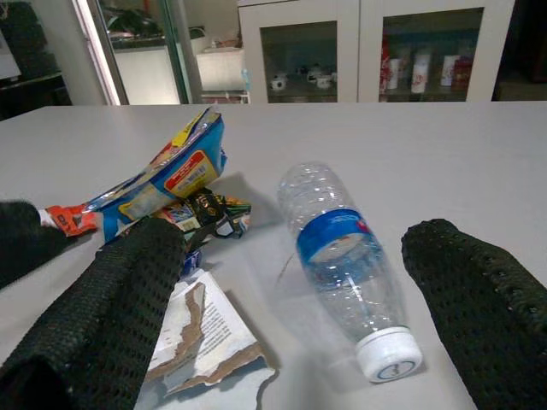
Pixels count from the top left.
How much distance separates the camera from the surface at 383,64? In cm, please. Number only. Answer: 93.2
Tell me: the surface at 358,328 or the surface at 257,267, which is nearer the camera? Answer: surface at 358,328
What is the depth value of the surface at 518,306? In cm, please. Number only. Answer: 6.0
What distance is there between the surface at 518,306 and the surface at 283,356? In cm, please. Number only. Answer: 15.6
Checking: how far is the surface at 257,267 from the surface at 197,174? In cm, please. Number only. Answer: 8.7
